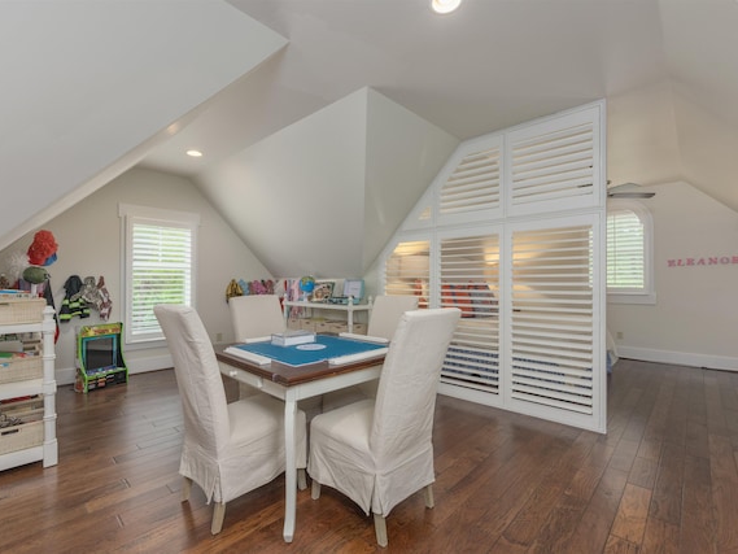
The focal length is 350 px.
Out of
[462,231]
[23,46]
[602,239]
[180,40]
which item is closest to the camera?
[23,46]

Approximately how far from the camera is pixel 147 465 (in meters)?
2.19

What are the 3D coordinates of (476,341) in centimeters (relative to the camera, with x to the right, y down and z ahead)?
(104, 63, 342)

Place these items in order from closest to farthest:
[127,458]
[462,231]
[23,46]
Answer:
[23,46] < [127,458] < [462,231]

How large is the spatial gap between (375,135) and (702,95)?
2.23 metres

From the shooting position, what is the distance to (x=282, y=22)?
192 cm

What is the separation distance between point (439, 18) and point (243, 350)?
211cm

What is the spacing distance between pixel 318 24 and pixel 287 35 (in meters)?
0.23

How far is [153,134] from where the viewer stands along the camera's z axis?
2.13 metres

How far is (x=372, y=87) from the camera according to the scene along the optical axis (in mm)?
2588

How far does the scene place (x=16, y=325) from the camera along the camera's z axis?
7.02 feet

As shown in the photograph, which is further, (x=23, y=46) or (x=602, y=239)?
(x=602, y=239)

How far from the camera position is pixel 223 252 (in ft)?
16.8

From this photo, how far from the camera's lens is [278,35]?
2034mm

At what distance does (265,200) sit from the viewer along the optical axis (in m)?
4.24

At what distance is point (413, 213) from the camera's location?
12.9ft

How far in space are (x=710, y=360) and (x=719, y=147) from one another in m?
3.14

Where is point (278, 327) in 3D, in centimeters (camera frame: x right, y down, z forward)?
(-74, 41, 284)

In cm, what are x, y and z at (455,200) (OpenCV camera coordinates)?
(88, -78, 360)

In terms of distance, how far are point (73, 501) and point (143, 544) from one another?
63cm

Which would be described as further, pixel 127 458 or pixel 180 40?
pixel 127 458

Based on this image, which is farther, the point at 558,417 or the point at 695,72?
the point at 558,417

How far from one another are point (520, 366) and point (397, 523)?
6.25 ft
